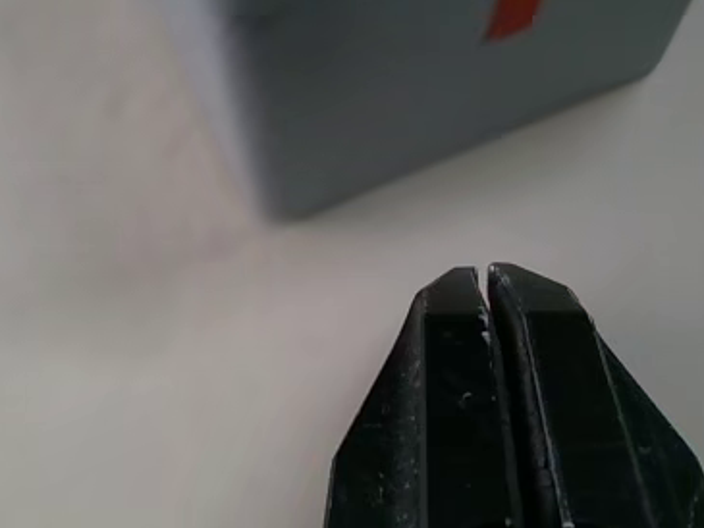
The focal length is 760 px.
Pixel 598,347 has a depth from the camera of 3 in.
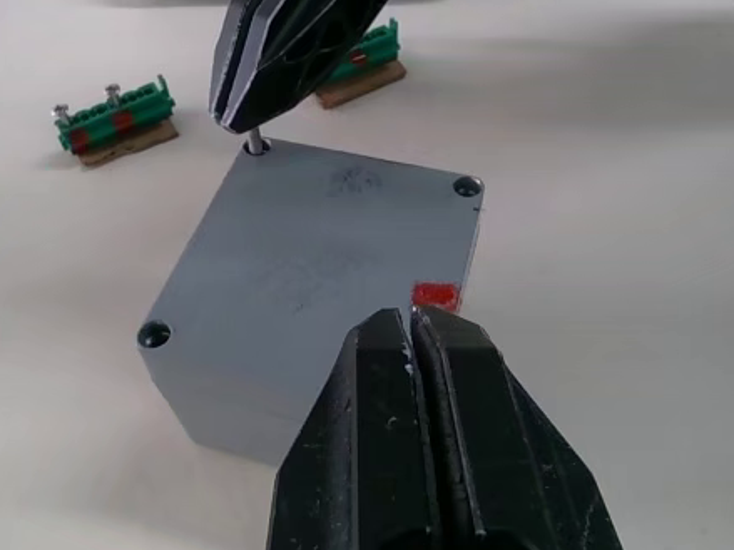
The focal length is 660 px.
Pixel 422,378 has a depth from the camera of 3 in.
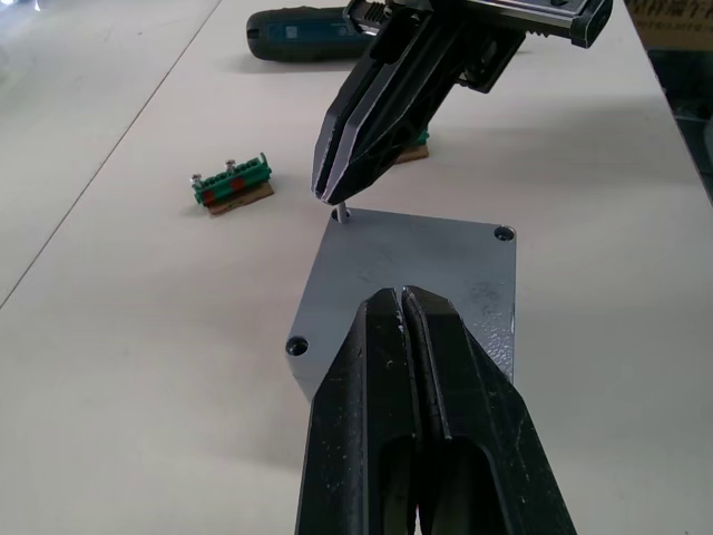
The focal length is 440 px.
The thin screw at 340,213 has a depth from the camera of 7 in.
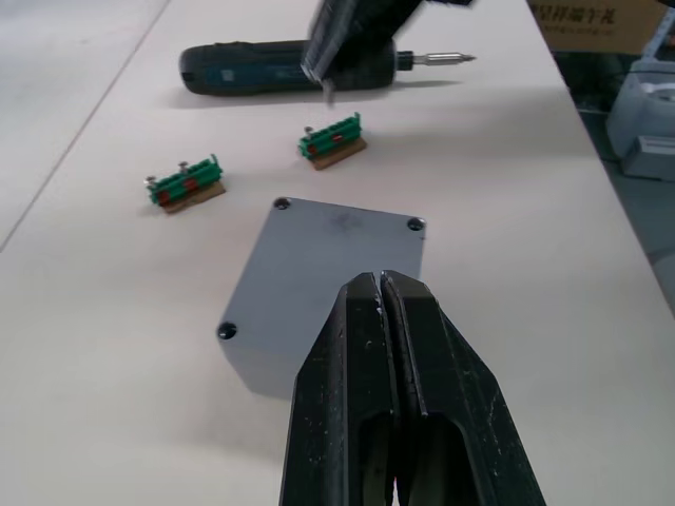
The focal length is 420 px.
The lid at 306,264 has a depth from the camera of 7 in.
